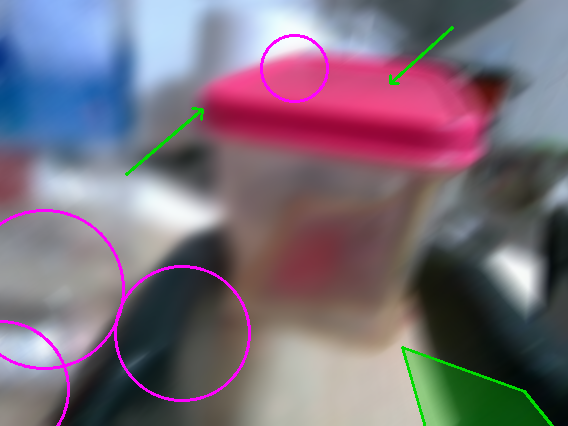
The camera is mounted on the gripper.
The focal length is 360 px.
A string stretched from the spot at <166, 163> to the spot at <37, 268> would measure 393 mm.
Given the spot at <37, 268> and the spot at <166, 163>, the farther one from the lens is the spot at <166, 163>.
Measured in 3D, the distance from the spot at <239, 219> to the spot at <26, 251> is 91 mm.
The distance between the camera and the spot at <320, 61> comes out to 143 mm.
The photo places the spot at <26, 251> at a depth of 131 mm.
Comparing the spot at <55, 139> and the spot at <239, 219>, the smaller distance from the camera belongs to the spot at <239, 219>.
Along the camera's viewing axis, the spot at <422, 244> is 83 mm out.
